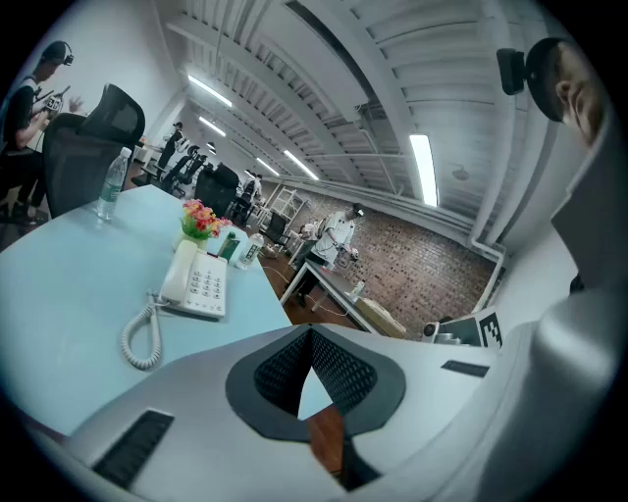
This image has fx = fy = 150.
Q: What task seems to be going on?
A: Handling items on an office desk
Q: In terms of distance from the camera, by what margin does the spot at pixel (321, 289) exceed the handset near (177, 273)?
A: About 3.07 m
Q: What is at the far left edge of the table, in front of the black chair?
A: It is a clear plastic bottle with a green label.
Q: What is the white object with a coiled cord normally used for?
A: It is used for making and receiving phone calls.
